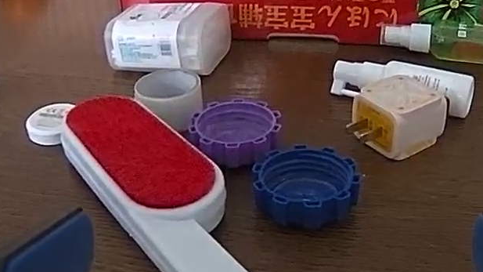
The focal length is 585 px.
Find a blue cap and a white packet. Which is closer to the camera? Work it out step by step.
Blue cap: pixel (305, 185), depth: about 29.2 cm
White packet: pixel (167, 37), depth: about 41.7 cm
Depths: 29.2 < 41.7
Closer: blue cap
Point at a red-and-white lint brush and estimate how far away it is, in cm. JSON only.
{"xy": [167, 183], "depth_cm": 27.2}
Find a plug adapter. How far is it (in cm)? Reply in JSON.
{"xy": [397, 117], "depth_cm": 32.2}
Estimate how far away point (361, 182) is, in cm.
31.7
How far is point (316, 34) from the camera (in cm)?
49.0
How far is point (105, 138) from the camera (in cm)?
30.9
